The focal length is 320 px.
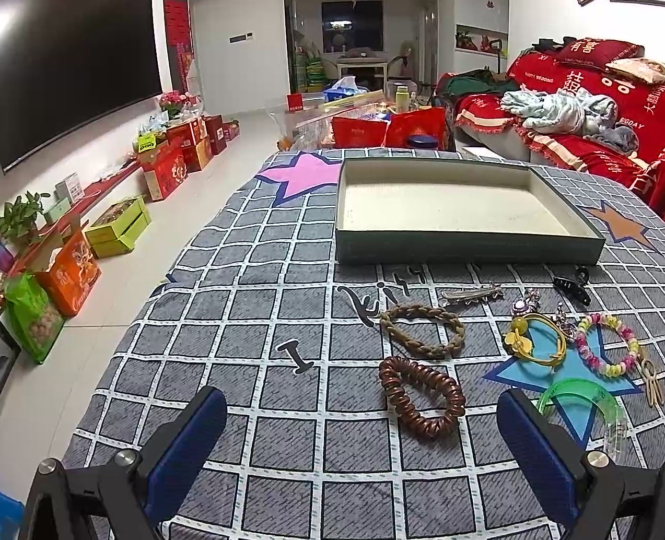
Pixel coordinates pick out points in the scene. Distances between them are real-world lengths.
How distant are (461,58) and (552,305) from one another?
4.924 metres

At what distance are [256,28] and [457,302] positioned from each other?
5.099 metres

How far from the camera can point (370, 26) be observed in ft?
14.377

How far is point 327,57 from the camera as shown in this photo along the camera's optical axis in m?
4.792

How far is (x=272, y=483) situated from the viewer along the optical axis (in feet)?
0.477

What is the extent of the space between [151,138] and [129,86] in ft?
1.717

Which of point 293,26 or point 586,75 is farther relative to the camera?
point 293,26

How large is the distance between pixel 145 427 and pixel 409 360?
7.49 inches

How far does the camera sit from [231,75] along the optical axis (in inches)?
157.33

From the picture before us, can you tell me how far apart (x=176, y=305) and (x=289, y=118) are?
869 millimetres

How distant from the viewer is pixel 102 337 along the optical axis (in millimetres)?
1024

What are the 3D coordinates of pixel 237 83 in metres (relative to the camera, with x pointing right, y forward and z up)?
(-1.451, 4.071, 2.782)

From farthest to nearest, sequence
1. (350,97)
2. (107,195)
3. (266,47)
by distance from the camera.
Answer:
(266,47) → (107,195) → (350,97)

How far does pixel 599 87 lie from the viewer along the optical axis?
1250mm

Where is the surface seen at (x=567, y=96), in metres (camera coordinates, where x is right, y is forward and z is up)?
(1.226, 1.207, 0.981)

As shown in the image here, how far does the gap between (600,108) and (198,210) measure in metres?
2.421

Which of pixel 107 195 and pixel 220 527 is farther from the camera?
pixel 107 195

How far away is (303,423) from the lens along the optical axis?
175 millimetres

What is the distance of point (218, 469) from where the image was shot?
5.98 inches

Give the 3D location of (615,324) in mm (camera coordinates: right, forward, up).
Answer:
(245, 197, -42)

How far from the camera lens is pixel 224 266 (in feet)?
1.026

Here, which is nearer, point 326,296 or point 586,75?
point 326,296

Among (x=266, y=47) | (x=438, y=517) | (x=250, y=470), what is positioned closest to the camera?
(x=438, y=517)
